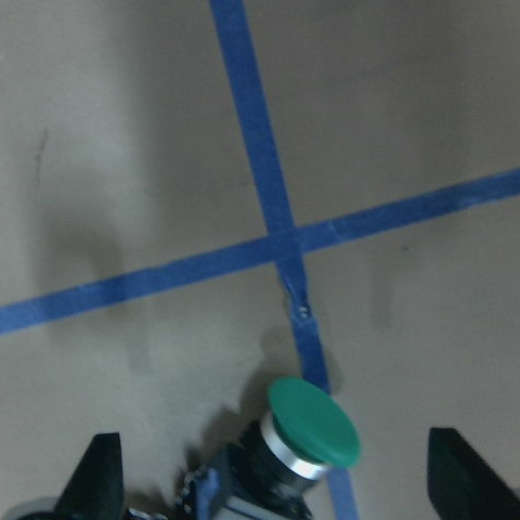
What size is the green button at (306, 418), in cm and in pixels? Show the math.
Real size ≈ 3.8 cm
Opposite edges: (272, 384), (352, 464)
Size in pixels = sqrt((352 - 272)^2 + (464 - 384)^2) = 113 px
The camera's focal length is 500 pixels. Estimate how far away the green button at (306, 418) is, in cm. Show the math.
Distance = focal length * real size / size in pixels = 500 * 3.8 / 113 = 16.8 cm
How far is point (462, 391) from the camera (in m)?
0.211
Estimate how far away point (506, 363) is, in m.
0.209
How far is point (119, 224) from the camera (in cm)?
17.2
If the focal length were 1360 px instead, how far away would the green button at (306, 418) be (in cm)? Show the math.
Distance = focal length * real size / size in pixels = 1360 * 3.8 / 113 = 45.7 cm
